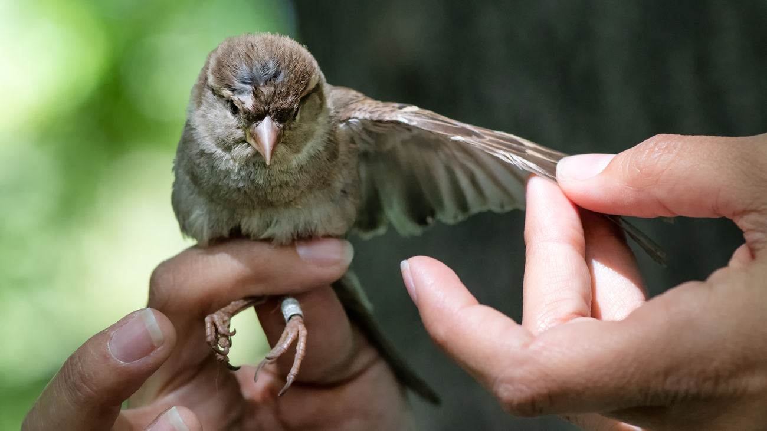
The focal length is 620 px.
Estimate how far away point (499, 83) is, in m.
0.16
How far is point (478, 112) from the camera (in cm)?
16.2
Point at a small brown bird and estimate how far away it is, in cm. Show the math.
Pixel: (329, 172)
Edges: (179, 145), (659, 249)
Size in the image = √((659 - 179)² + (249 - 145)²) = 491 px
Real size ≈ 10.4 cm
Depth = focal length × real size / size in the image = 620 × 10.4 / 491 = 13.1 cm
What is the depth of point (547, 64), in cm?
14.9
